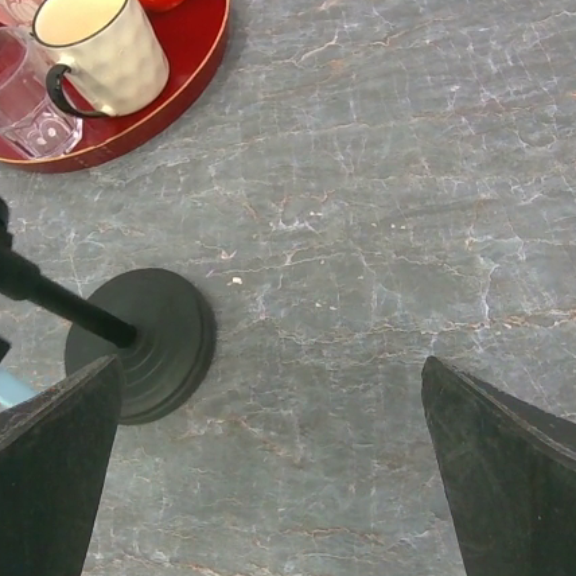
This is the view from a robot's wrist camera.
(1) Test item: indicate whether the cream mug at (90,24) is located left or right of the gripper.
Options: left | right
Solution: left
(2) Operator check: the stand at (148,318) left or right of TCP?
Options: left | right
Solution: left
(3) How far must the end effector move forward until its tips are level with the cream mug at (90,24)?
Options: 0.06 meters | 0.37 meters | 0.11 meters | 0.20 meters
Solution: 0.37 meters
(4) After a 0.2 meters push forward along its pointing axis, is the end effector still shy of the stand at (148,318)?
Options: Yes | No
Solution: No
